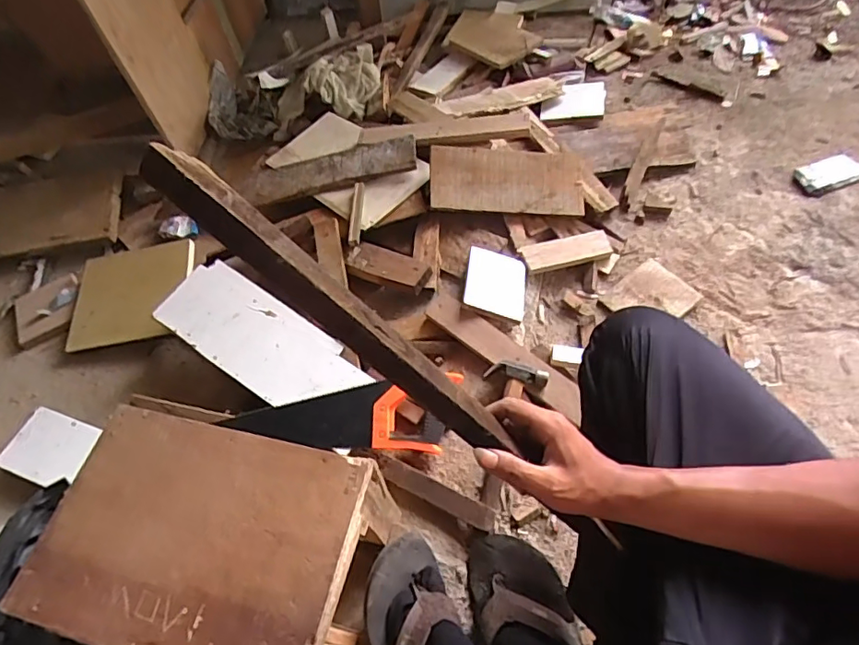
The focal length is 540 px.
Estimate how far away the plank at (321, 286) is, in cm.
39.0
